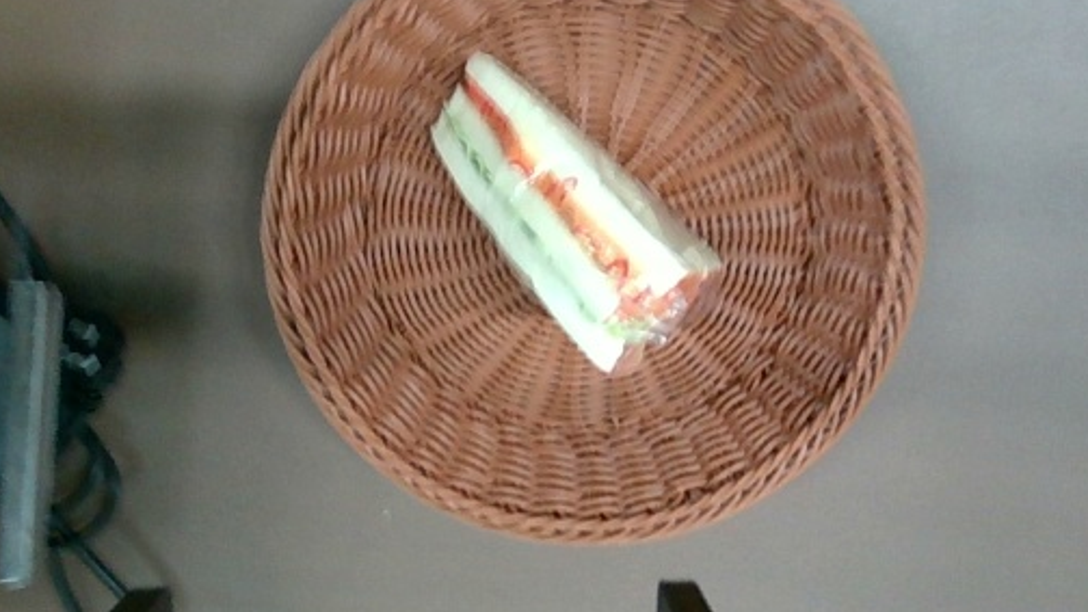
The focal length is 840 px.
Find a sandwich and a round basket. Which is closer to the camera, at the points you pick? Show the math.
Sandwich: pixel (574, 217), depth ≈ 31.8 cm
Round basket: pixel (790, 407), depth ≈ 40.8 cm
Comparison: 31.8 < 40.8
Answer: sandwich
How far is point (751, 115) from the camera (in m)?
0.393
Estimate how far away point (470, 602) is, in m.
0.491
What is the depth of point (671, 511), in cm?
40.6
